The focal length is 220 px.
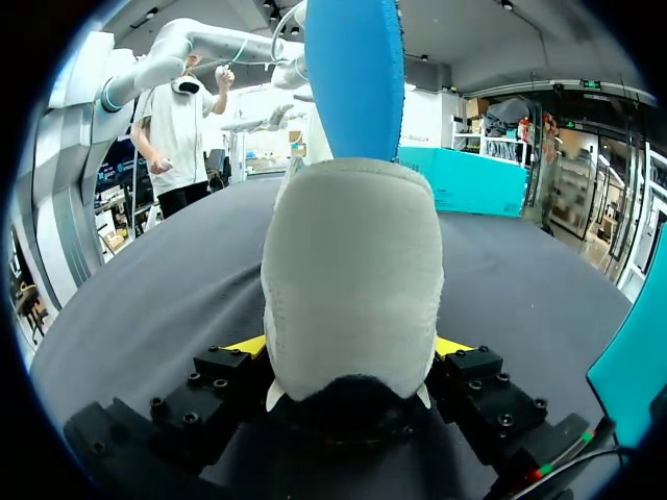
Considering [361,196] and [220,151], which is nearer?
[361,196]

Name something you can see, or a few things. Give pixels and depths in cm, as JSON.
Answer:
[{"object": "shoe", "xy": [353, 272], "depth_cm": 6.0}]

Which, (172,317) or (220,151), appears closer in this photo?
(172,317)

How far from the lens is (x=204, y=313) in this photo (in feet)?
0.521

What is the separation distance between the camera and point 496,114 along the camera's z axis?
2.264 metres

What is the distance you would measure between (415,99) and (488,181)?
191.07 inches

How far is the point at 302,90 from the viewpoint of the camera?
1257mm

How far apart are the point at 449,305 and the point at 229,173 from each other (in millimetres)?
2581

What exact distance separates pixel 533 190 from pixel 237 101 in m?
3.782

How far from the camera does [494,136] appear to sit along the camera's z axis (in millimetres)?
2697

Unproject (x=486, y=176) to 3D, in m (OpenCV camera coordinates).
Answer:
(0.314, -0.184, 0.411)

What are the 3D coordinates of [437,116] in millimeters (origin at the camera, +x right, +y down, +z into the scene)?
(1957, -3151, 3913)

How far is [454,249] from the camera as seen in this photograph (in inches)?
11.08

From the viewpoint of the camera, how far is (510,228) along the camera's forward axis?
1.250ft

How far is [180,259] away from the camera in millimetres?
238

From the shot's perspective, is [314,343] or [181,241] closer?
[314,343]

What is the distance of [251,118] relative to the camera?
59.92 inches

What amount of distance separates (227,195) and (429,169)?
595 millimetres
